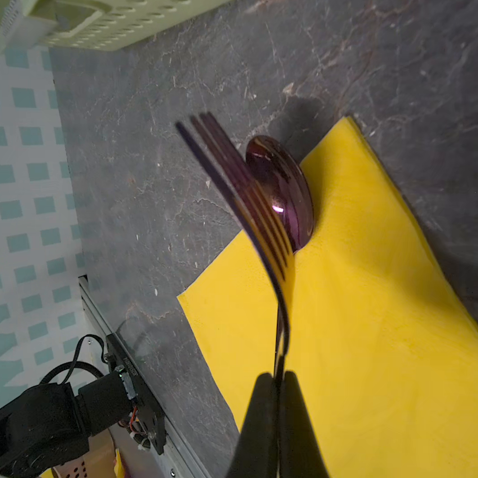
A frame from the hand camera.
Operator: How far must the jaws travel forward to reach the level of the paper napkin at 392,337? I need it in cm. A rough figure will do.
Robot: 3 cm
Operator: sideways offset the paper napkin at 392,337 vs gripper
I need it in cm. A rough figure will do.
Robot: right 5 cm
